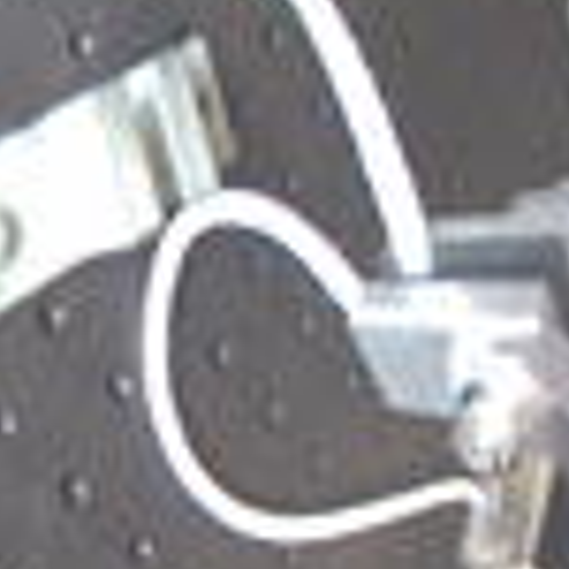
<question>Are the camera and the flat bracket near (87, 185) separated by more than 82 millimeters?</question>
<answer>Yes.</answer>
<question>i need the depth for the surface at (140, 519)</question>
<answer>21.0 centimeters.</answer>
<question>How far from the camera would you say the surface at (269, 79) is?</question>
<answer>24.6 centimeters.</answer>
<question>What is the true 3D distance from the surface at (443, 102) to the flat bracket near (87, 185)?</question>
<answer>16.8 centimeters.</answer>
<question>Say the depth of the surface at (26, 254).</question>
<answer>18.8 centimeters.</answer>
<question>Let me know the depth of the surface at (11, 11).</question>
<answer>18.9 centimeters.</answer>
